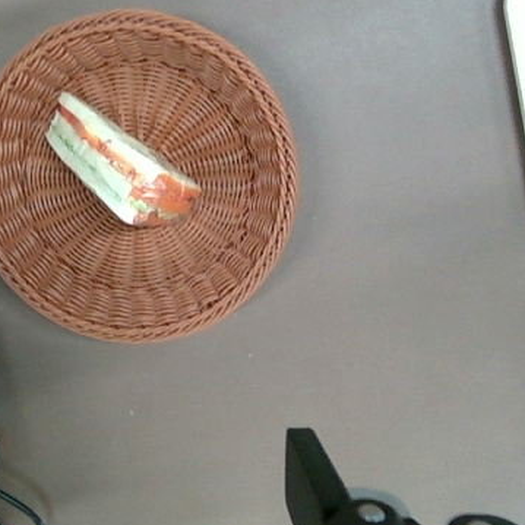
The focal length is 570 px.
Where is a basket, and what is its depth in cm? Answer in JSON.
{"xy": [111, 281], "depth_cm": 56.1}
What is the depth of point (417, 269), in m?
0.58
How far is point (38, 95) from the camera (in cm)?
51.5
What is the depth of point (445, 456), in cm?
61.8
